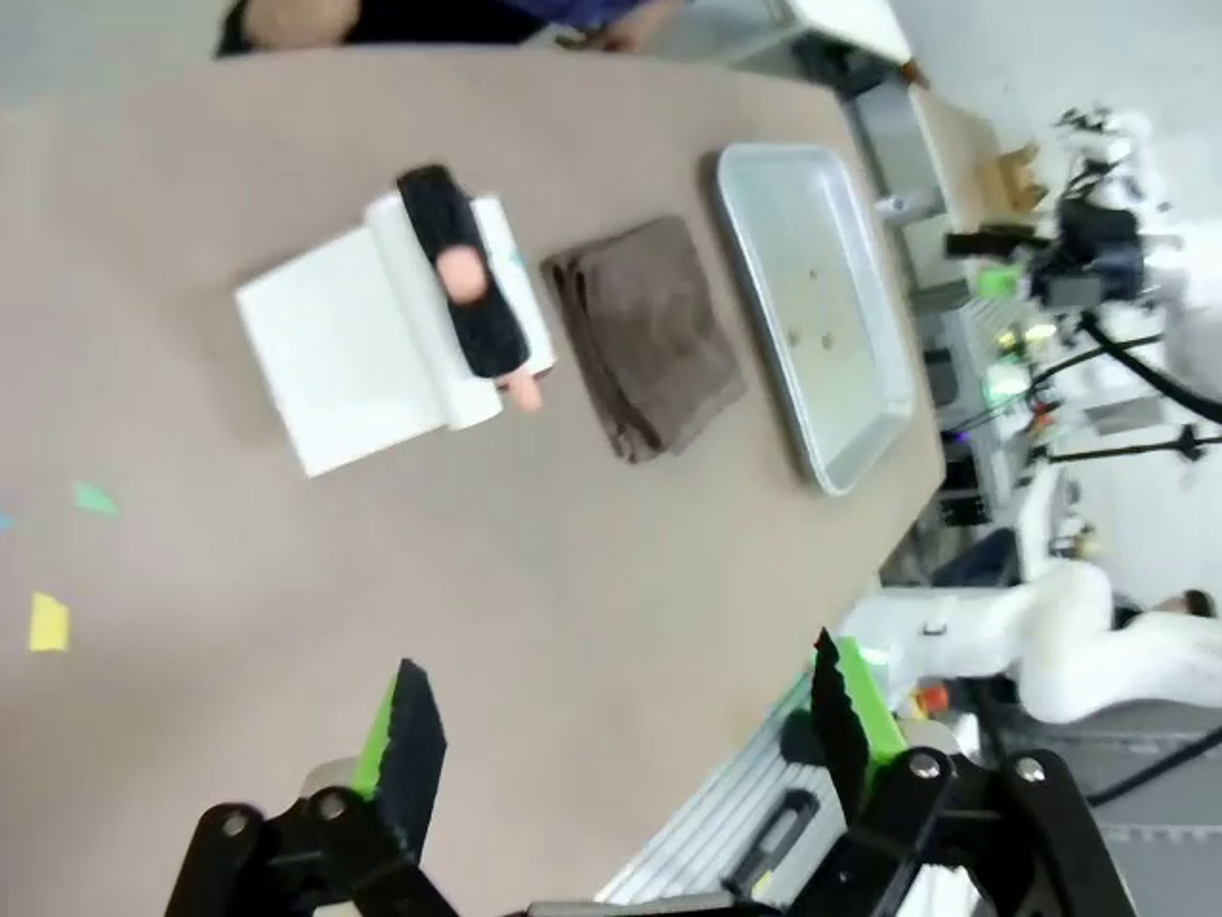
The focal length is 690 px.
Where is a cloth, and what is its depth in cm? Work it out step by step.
Position in the image: (659, 367)
Edges: (611, 238), (688, 443)
Size in the image = sqrt((688 - 611)**2 + (443 - 238)**2) = 219 px
Actual size ~ 16.3 cm
Depth = focal length * actual size / size in the image = 690 * 16.3 / 219 = 51.4 cm
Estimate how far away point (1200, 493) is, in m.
2.732
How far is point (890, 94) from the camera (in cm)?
308.3
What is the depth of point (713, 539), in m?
0.557
